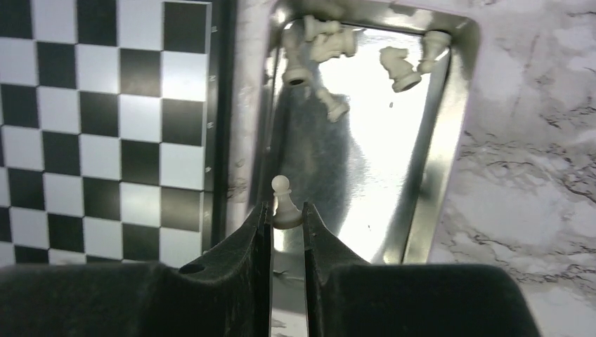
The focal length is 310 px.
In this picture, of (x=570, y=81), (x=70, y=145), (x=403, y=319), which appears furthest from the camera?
(x=70, y=145)

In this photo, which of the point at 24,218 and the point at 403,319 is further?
the point at 24,218

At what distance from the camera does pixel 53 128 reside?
0.23 metres

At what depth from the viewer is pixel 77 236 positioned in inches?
9.44

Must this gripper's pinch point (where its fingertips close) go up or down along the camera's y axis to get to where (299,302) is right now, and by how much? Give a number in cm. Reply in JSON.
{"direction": "down", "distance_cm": 8.9}

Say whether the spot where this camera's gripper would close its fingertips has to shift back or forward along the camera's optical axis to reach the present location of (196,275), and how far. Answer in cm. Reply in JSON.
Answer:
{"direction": "back", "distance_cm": 8.1}

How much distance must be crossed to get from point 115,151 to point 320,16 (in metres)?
0.17

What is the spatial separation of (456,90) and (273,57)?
0.413ft

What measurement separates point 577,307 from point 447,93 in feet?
0.62

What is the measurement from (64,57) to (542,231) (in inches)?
14.35

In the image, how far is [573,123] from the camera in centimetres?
20.3

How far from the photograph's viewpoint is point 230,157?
232mm

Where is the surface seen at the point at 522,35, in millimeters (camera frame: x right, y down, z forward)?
(146, -88, 197)

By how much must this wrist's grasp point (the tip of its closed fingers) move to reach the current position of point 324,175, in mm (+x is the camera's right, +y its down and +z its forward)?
(23, -15, 75)

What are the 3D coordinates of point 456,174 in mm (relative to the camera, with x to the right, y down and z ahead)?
(112, 3, 218)

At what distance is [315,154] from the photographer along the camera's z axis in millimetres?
223

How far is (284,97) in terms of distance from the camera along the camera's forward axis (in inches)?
8.56

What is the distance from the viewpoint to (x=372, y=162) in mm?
219

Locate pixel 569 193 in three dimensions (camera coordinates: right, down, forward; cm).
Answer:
(18.9, 1.6, 21.1)

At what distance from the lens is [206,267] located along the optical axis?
2.88 inches

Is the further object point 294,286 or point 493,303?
point 294,286

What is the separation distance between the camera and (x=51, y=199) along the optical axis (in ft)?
0.77

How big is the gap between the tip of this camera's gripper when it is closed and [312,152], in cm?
8.2

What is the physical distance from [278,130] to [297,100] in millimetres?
26

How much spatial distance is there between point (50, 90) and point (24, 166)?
0.06 metres

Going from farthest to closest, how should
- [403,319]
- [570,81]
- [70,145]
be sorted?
[70,145] → [570,81] → [403,319]

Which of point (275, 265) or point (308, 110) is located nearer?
point (308, 110)
